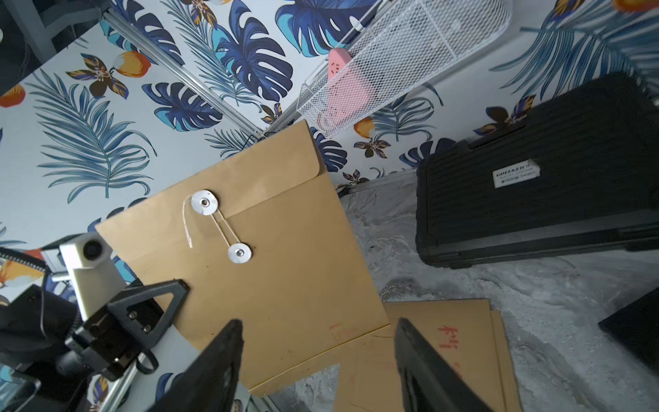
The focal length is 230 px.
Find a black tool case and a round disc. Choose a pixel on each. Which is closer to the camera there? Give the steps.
Black tool case: at (587, 136), depth ~ 37.8 cm
Round disc: at (204, 202), depth ~ 21.7 cm
Depths: 21.7 < 37.8
Closer: round disc
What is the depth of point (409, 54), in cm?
37.8
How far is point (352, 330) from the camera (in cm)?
26.9
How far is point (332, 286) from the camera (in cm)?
24.5
